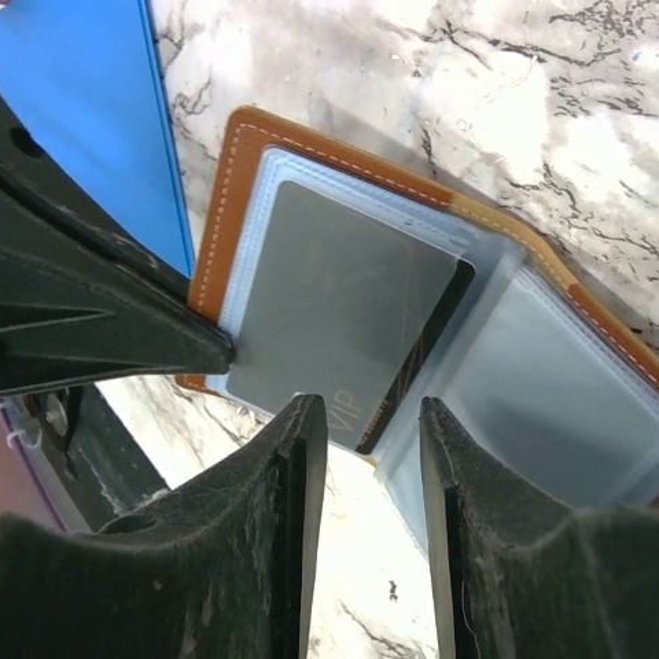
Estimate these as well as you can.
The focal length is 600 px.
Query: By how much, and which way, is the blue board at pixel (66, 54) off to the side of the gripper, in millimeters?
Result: Left by 152 millimeters
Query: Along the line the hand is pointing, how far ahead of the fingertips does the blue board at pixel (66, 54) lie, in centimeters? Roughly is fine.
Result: 21 centimeters
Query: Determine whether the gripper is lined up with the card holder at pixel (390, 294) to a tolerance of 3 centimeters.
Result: Yep
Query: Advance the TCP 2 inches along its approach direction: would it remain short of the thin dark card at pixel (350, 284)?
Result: Nope
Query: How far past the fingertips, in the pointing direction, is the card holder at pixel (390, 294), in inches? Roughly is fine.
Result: 1 inch
